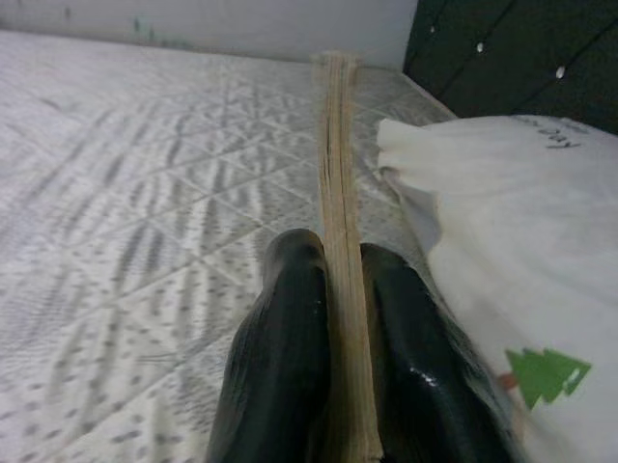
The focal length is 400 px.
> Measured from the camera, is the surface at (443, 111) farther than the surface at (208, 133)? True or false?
True.
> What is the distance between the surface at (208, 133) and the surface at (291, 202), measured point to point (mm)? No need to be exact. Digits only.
263
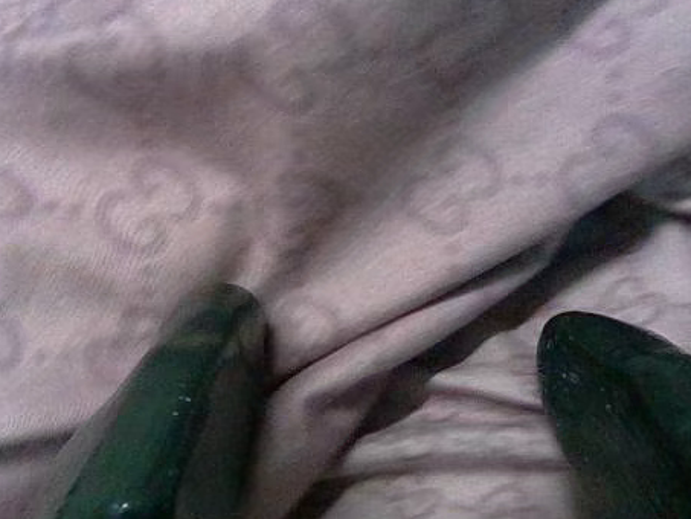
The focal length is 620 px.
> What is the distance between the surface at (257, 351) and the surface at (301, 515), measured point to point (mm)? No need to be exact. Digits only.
33
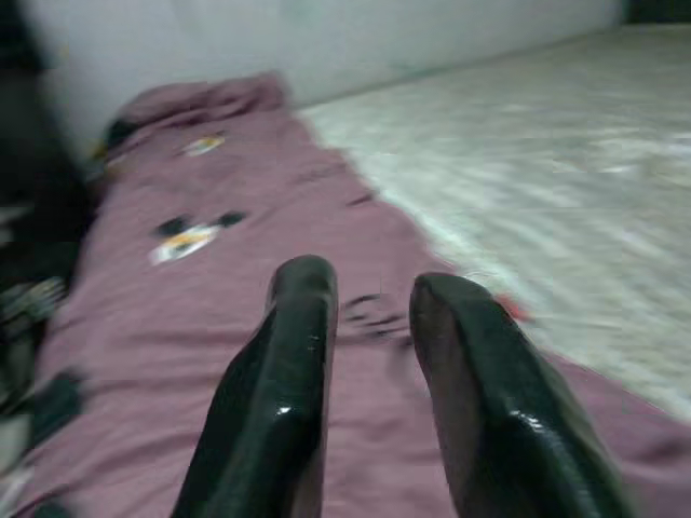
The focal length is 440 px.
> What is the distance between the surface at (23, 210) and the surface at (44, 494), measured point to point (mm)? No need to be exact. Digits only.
804
